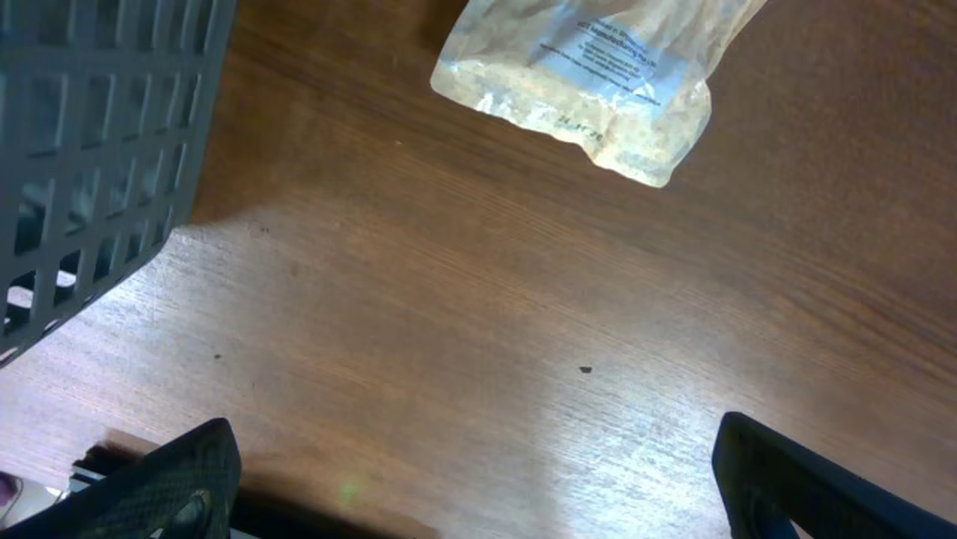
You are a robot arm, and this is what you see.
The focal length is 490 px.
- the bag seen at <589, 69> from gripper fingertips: 20.2cm.
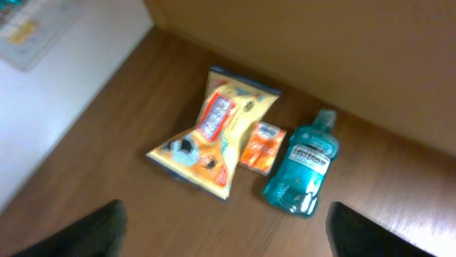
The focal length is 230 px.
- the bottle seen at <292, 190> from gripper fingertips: 27.4cm.
